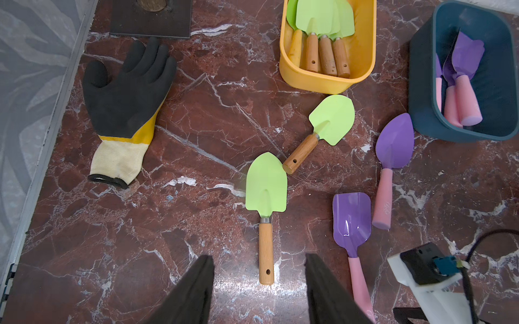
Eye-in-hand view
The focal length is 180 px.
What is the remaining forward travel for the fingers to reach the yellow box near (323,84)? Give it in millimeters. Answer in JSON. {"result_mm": 272}
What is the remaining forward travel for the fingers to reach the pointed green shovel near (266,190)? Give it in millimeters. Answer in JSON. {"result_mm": 200}
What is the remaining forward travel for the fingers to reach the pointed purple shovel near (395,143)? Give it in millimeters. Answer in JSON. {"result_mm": 266}
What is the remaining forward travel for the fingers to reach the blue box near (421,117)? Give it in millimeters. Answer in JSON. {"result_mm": 271}
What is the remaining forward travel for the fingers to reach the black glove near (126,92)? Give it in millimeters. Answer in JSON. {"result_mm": 240}
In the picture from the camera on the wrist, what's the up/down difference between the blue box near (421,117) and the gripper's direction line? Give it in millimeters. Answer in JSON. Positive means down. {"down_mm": -4}
